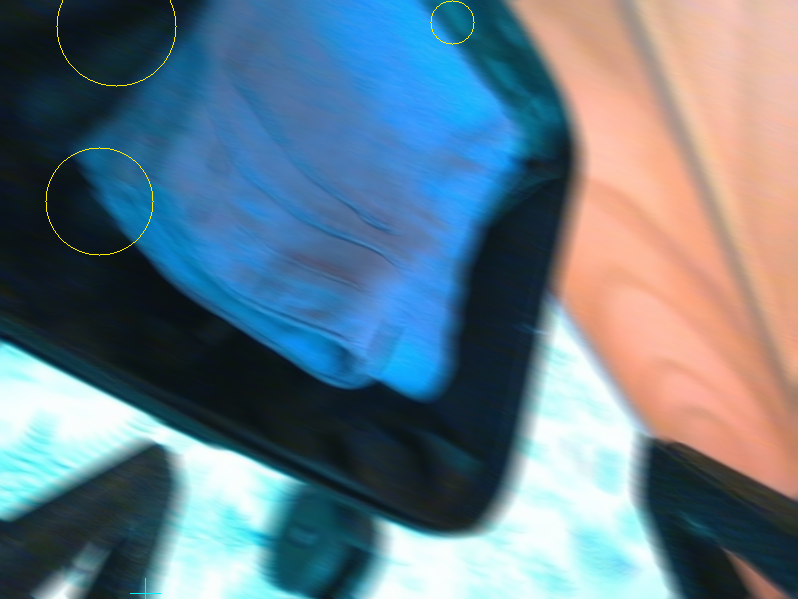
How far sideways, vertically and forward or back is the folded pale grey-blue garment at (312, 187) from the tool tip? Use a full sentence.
The three-part move needed to put the fingertips on the folded pale grey-blue garment at (312, 187) is 2.1 inches left, 0.2 inches up and 7.9 inches forward.
